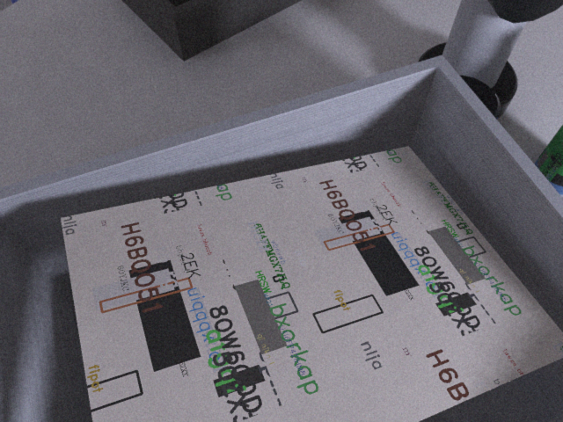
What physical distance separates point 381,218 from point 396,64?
1.185 ft

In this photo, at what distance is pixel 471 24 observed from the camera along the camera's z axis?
1.689 feet

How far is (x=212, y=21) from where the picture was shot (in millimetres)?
650

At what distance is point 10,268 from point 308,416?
0.811 ft

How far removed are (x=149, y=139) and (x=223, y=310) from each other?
0.35m

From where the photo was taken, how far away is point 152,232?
340 millimetres

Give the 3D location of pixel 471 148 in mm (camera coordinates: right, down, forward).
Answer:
(161, -54, 408)

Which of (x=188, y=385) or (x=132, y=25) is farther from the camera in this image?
(x=132, y=25)

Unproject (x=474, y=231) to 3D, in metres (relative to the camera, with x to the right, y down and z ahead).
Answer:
(0.152, 0.016, 0.377)

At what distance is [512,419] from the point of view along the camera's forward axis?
1.382ft

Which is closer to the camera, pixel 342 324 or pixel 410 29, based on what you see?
pixel 342 324

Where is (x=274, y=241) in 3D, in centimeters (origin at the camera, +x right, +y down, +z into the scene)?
(-0.5, 2.2, 34.8)

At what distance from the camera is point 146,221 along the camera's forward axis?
34.6 centimetres

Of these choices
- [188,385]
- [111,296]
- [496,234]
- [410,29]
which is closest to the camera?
[188,385]

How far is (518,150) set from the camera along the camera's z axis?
36.6 cm

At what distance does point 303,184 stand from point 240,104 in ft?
0.89

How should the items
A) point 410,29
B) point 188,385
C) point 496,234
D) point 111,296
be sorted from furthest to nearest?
point 410,29, point 496,234, point 111,296, point 188,385

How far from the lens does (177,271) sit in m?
0.32

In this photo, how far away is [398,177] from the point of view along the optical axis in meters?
0.41

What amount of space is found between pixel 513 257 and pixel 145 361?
304 millimetres

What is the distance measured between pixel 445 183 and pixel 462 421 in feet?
0.71

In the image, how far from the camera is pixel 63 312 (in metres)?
0.45

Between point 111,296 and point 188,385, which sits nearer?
point 188,385
